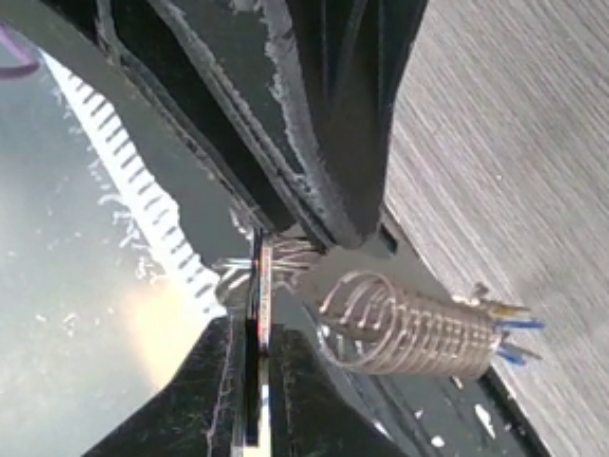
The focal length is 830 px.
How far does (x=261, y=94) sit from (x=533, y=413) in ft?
1.112

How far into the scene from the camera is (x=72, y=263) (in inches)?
21.37

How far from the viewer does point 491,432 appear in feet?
1.400

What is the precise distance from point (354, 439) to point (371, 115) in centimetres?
7.6

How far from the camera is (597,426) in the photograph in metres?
0.405

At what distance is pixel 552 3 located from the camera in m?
0.420

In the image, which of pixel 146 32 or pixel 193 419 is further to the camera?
pixel 146 32

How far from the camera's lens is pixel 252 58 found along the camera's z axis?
0.372 feet

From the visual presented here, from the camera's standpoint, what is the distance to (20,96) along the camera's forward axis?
0.568 m

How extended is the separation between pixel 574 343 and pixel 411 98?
15.2cm

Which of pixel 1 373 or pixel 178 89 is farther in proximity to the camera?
pixel 1 373

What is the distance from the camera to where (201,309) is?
0.500 metres

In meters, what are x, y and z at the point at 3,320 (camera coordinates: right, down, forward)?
(-0.210, 0.064, 0.568)

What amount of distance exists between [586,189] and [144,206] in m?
0.263

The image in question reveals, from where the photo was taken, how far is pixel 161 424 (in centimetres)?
9.3

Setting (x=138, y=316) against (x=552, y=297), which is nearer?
(x=552, y=297)

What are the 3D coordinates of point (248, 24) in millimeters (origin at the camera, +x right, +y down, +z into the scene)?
(-7, -26, 106)
